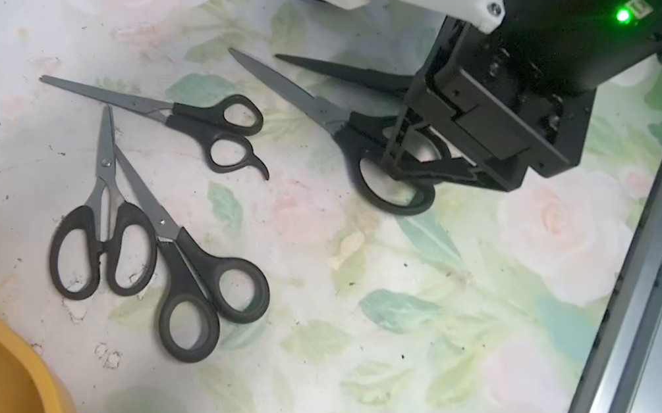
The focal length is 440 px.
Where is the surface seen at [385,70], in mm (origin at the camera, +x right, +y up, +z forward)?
(36, 93, 330)

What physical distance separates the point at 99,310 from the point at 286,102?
170 mm

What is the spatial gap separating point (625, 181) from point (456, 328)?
16.8 centimetres

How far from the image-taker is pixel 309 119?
0.300 meters

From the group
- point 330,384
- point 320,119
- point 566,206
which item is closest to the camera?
point 330,384

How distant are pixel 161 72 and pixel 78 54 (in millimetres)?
58

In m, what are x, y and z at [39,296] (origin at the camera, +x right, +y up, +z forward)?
(-0.160, -0.046, 0.222)

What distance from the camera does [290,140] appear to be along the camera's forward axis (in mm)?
292

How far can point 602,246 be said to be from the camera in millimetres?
319

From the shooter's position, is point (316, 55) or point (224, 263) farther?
point (316, 55)

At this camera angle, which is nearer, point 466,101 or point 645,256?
point 466,101

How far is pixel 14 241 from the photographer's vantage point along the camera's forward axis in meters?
0.227

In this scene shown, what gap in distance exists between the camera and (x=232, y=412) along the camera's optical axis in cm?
22.9

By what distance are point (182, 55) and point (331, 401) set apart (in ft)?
0.748

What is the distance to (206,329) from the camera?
9.34 inches

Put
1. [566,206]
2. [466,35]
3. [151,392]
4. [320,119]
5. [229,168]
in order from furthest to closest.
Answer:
[566,206] → [320,119] → [229,168] → [151,392] → [466,35]

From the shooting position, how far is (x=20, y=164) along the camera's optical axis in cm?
24.2

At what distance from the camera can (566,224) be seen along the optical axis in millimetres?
318

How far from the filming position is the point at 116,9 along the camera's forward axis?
0.295m

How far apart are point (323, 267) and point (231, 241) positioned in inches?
2.22

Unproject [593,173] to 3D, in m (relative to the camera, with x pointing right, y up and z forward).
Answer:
(0.176, 0.022, 0.338)

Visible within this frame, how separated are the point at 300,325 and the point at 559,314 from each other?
6.21 inches
